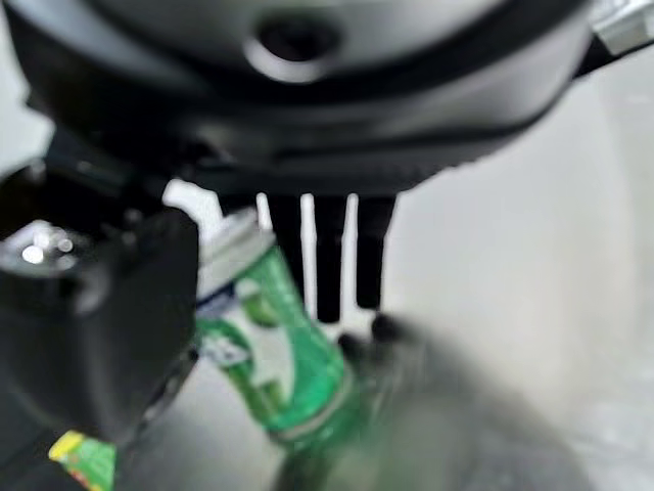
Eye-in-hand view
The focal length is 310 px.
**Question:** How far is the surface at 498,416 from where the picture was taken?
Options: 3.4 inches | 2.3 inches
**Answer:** 3.4 inches

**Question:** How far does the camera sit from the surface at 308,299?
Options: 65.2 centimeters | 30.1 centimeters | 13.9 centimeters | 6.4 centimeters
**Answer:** 13.9 centimeters

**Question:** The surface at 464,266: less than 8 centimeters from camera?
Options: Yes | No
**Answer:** No

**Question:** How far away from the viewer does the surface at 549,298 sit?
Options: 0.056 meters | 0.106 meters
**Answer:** 0.106 meters

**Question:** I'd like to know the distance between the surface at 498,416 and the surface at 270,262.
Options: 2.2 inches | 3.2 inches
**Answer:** 3.2 inches

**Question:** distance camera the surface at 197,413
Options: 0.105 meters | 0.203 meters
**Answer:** 0.203 meters

